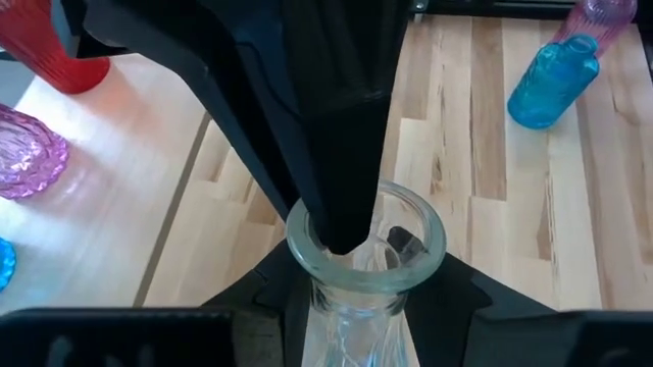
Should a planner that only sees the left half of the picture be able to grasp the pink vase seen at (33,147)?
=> Yes.
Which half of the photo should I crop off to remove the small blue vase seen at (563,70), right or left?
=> Right.
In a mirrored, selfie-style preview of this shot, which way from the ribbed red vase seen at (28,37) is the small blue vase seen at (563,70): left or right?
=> Left.
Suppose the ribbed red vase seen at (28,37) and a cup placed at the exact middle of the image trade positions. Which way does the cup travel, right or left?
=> Left.
